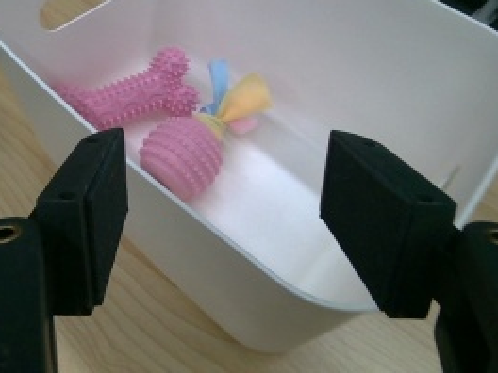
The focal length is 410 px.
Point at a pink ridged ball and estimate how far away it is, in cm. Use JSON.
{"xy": [180, 151], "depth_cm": 27.6}
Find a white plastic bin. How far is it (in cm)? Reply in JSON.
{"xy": [381, 66], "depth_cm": 25.9}
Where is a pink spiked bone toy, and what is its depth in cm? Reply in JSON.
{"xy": [151, 91], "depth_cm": 31.7}
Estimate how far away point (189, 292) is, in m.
0.241
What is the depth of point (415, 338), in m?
0.263
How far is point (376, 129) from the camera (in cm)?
28.3
